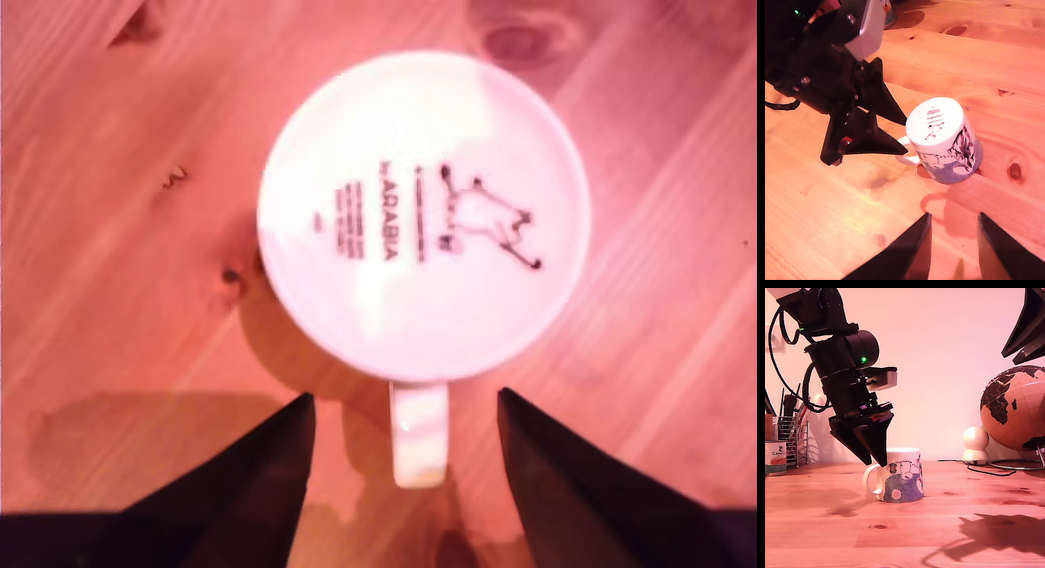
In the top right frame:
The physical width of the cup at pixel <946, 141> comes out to 4 inches.
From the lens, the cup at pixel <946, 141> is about 13 inches away.
